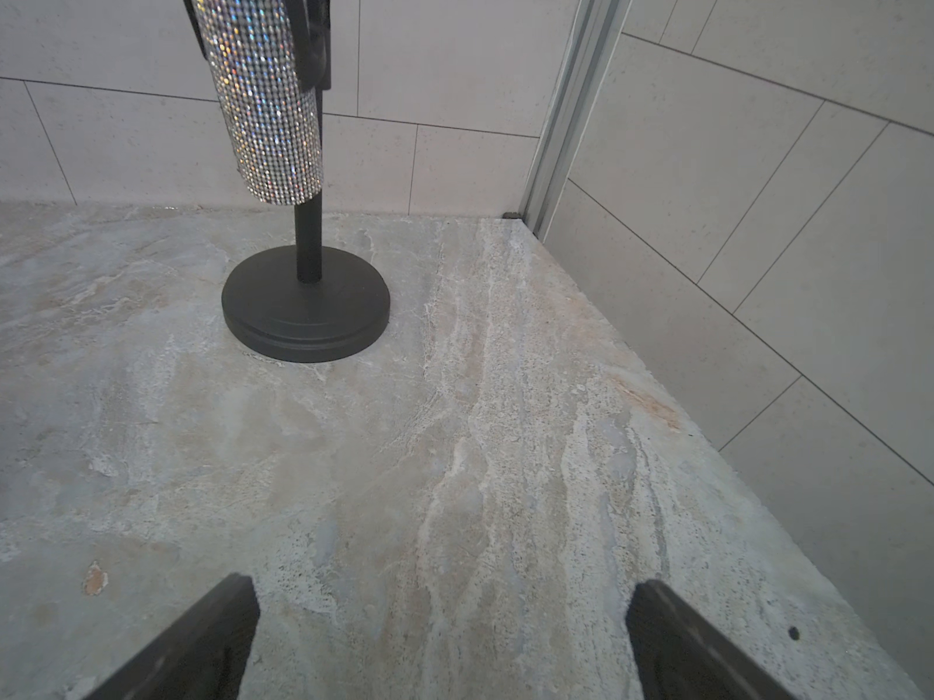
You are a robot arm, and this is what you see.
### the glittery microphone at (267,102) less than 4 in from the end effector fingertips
No.

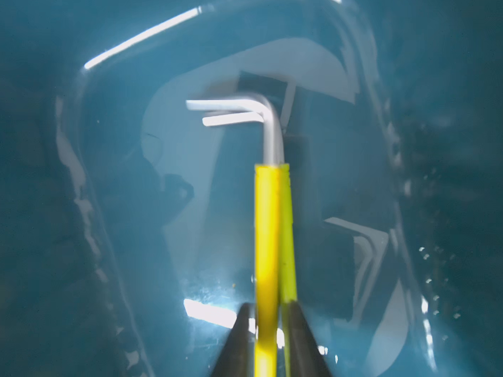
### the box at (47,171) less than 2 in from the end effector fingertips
No.

